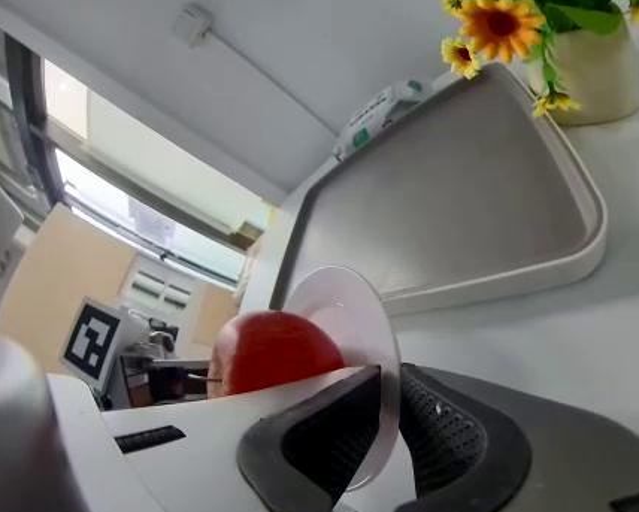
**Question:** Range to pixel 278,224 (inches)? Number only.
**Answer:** 27.4

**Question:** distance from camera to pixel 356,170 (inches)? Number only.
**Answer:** 13.7

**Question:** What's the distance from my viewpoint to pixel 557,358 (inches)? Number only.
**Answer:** 2.7

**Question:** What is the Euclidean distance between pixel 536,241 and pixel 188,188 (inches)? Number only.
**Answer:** 66.6

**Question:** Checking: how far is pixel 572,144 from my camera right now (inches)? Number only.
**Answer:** 3.6

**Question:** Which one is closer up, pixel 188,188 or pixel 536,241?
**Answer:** pixel 536,241

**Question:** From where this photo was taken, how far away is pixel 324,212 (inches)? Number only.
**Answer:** 14.8

